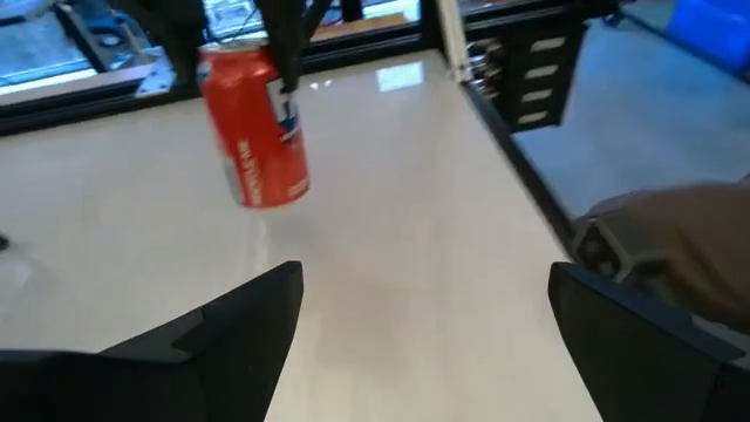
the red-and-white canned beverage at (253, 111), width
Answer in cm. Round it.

6 centimetres

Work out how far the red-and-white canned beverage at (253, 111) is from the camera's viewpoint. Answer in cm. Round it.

25 centimetres

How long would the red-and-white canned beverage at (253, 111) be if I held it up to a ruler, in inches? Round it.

5 inches

